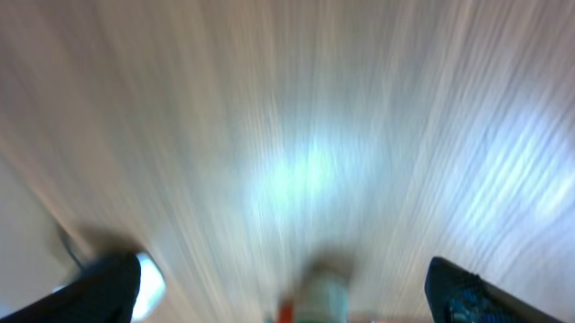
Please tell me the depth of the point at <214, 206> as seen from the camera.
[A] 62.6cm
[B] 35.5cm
B
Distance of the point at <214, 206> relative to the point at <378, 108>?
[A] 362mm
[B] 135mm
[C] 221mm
C
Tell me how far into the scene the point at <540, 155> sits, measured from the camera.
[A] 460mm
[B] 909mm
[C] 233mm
C
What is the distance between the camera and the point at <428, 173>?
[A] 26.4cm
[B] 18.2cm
A
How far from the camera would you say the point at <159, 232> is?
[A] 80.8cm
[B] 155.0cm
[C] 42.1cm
C
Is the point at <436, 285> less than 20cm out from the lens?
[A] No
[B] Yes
B
